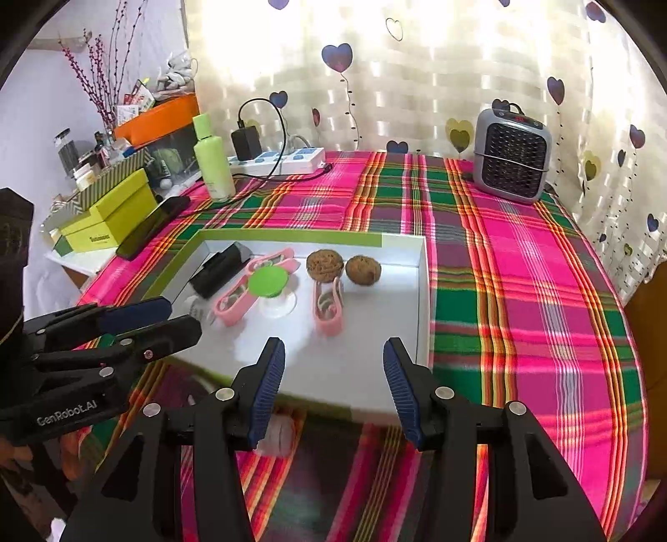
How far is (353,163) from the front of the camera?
1.417ft

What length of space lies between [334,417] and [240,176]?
0.460 metres

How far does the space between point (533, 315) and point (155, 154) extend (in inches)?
29.94

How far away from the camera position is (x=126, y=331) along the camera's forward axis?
133 millimetres

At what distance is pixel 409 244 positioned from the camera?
0.212 m

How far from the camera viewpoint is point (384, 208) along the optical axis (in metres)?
0.307

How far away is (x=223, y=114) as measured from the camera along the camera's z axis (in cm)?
50.6

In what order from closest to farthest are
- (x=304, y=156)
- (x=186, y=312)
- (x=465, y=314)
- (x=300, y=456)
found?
(x=300, y=456) < (x=465, y=314) < (x=186, y=312) < (x=304, y=156)

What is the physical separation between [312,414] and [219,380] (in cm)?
6.3

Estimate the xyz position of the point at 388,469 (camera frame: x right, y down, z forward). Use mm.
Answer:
(33, 111, 118)

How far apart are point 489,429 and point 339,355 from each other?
0.414ft

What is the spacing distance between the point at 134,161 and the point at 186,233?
279mm

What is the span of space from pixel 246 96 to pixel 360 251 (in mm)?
530

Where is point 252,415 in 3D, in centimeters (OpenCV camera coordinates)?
(-2.5, 4.3, 7.0)

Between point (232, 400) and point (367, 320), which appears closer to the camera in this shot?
point (232, 400)

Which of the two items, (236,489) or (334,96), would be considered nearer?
(236,489)

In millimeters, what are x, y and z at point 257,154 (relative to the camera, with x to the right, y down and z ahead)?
(-149, -250, 455)

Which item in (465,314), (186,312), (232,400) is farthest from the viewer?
(186,312)

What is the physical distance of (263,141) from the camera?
55.4 centimetres

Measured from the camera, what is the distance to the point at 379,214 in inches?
11.53

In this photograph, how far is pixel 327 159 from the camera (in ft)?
1.510

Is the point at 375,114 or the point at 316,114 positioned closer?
the point at 375,114

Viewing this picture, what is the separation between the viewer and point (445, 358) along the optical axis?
16.3cm
